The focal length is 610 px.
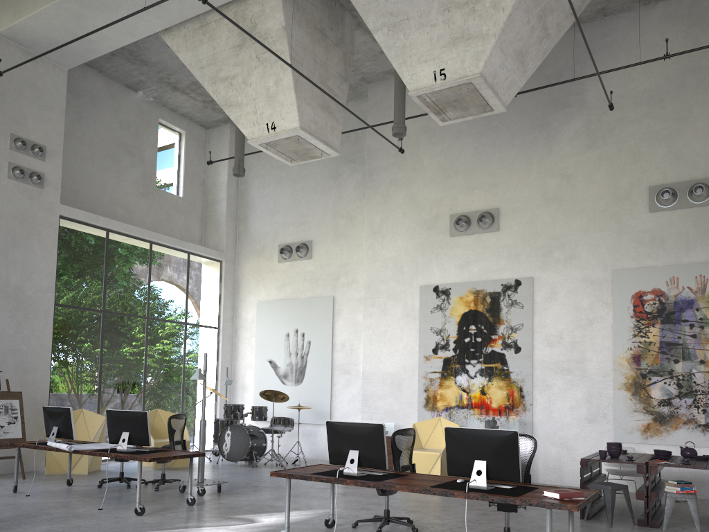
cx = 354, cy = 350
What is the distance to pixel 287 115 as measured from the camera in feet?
32.4

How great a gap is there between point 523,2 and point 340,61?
12.6ft

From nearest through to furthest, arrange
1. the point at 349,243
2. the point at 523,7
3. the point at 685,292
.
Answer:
1. the point at 523,7
2. the point at 685,292
3. the point at 349,243

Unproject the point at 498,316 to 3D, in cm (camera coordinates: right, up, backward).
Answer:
(279, 65, -1180)

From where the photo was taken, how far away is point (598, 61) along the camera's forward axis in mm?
11181

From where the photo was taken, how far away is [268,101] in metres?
9.99

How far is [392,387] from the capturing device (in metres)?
12.9

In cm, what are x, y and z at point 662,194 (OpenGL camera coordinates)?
(522, 265, -1032)

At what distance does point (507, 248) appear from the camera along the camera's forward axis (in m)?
11.8

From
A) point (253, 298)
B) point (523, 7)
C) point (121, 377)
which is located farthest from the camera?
point (121, 377)

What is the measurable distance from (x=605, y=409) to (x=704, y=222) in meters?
3.52

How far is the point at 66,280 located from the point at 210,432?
40.0ft

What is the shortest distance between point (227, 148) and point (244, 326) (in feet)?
15.4

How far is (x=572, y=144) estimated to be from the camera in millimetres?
11316

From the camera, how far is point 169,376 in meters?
34.7

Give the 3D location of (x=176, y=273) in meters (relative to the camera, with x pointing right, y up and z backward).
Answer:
(-12.51, 5.40, -42.82)

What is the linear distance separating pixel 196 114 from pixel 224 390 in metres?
7.06

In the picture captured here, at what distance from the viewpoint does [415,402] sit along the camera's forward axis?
41.3 feet

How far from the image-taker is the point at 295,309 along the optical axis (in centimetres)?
1491

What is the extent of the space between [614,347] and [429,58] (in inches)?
226

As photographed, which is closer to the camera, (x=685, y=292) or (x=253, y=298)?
(x=685, y=292)

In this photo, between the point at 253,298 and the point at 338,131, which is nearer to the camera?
the point at 338,131

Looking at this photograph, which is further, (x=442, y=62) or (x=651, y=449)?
(x=651, y=449)
